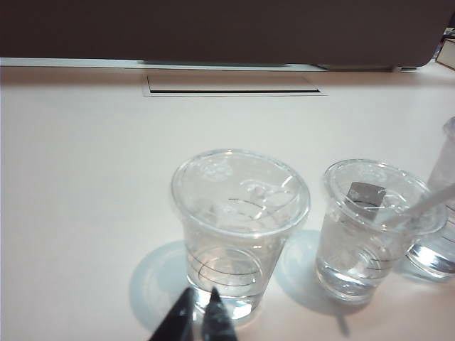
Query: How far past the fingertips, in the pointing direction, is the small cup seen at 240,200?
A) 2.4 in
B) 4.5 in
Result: B) 4.5 in
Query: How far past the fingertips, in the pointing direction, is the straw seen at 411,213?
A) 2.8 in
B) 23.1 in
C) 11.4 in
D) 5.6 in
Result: D) 5.6 in
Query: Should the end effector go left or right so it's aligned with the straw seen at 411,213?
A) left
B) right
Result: B) right
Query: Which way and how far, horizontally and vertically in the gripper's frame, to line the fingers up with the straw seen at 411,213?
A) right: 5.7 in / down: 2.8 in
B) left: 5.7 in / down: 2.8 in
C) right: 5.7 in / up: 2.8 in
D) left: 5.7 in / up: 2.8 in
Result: A) right: 5.7 in / down: 2.8 in
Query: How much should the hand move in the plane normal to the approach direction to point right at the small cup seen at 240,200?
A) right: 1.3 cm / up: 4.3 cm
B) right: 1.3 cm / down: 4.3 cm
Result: B) right: 1.3 cm / down: 4.3 cm
